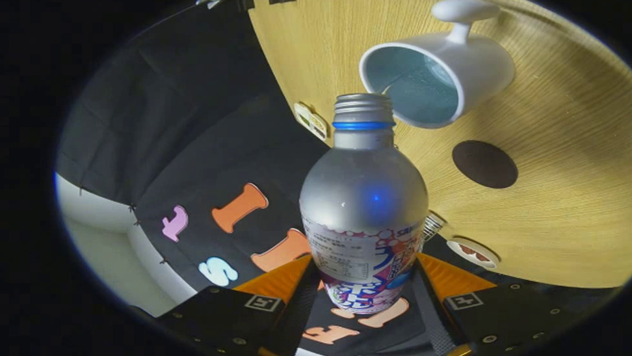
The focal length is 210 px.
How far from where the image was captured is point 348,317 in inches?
23.70

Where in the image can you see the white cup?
(440, 79)

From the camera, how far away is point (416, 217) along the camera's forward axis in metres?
0.085

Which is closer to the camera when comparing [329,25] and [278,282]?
[278,282]

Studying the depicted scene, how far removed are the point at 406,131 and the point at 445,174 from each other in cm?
8.8

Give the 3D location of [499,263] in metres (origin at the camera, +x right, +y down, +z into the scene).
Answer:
(0.400, 0.227, 0.306)

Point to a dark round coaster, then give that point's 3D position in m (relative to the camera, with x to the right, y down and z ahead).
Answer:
(484, 164), at (0.174, -0.018, 0.173)

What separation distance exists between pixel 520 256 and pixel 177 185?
106.8 centimetres

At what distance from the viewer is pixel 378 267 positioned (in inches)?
3.59

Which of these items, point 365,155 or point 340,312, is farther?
point 340,312

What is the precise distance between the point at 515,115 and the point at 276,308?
0.683 ft

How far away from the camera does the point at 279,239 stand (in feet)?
2.216

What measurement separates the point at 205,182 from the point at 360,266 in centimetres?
76.6

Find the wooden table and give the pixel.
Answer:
(574, 200)

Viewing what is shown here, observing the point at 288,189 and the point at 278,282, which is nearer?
the point at 278,282

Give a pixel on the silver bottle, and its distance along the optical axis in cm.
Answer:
[361, 200], 8.1 cm

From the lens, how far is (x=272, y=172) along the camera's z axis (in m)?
0.712

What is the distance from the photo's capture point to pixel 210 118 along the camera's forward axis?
2.316 feet

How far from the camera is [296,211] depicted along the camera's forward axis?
0.689 m

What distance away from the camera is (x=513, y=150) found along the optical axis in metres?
0.126

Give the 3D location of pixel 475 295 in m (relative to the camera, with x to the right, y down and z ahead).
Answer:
(0.064, 0.058, 0.058)
